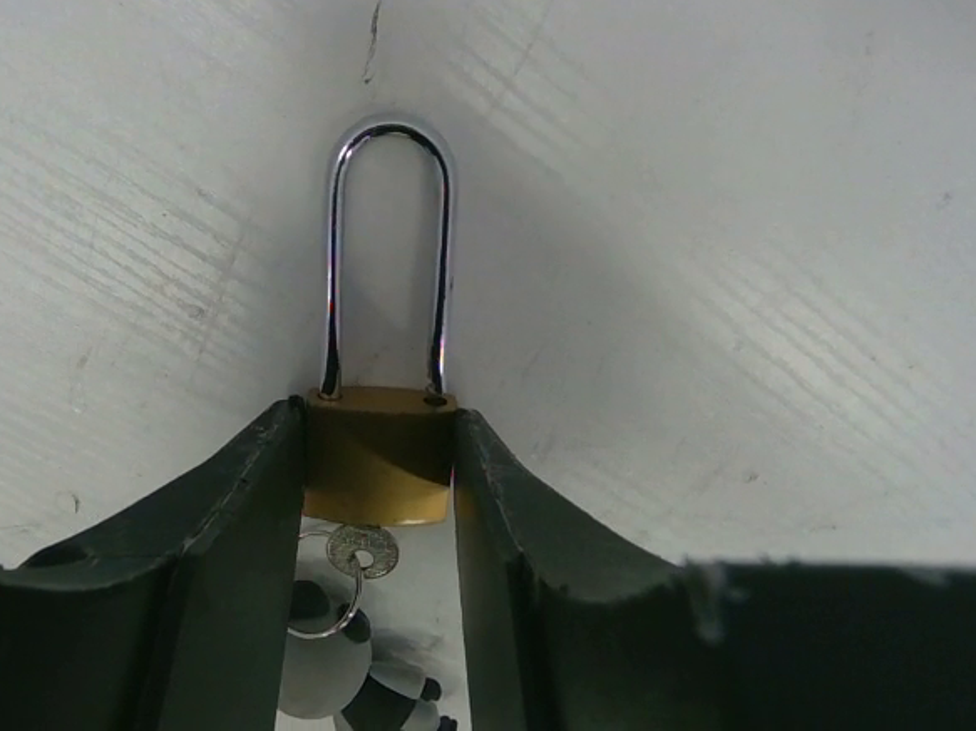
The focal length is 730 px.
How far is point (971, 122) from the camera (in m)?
0.135
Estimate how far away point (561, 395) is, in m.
0.154
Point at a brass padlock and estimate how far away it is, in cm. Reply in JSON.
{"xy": [379, 429], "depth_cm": 14.2}
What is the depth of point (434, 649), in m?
0.180
